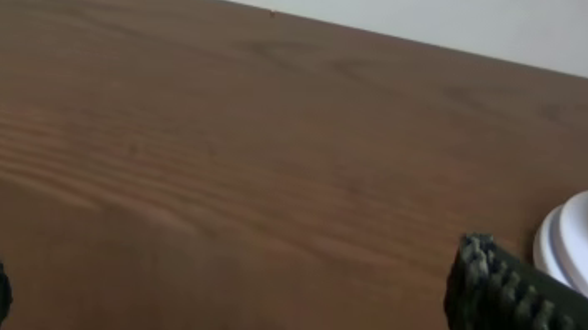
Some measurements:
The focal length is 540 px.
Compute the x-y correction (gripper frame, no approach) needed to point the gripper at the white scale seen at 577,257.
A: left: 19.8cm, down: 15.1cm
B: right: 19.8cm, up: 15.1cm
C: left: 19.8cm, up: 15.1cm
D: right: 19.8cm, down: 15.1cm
D
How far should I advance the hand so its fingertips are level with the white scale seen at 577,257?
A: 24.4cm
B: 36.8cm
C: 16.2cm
C
